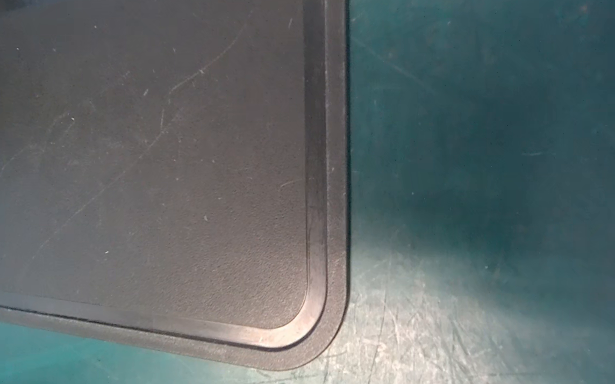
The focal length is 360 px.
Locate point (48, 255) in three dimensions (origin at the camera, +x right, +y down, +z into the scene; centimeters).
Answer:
(-16.5, 3.9, 24.0)

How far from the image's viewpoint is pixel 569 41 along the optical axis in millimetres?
137

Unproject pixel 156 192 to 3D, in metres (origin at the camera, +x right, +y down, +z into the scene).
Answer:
(-0.083, 0.001, 0.208)

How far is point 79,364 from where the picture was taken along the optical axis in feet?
0.762

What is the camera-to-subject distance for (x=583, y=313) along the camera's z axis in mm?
133

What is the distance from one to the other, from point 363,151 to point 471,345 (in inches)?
3.65

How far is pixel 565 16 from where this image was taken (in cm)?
13.8

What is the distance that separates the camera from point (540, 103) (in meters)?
0.140

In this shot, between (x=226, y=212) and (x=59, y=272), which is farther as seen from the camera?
(x=59, y=272)

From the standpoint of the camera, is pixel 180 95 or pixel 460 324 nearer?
pixel 460 324

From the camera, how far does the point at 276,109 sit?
7.13 inches

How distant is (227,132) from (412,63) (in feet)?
0.311

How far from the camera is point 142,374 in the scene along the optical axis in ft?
0.701

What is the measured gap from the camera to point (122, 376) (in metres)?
0.219

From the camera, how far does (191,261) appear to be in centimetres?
20.0

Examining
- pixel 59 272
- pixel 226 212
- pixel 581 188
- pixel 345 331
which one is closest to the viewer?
pixel 581 188

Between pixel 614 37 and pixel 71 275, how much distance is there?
298 millimetres

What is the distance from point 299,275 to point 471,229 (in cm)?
8.2

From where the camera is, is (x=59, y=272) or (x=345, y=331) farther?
(x=59, y=272)

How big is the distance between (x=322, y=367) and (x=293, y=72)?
0.439 feet

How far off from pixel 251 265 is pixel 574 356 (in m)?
0.148

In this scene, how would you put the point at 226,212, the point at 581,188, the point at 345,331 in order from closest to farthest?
the point at 581,188 → the point at 345,331 → the point at 226,212

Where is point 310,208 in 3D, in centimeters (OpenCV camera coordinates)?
(0.2, 0.8, 17.4)
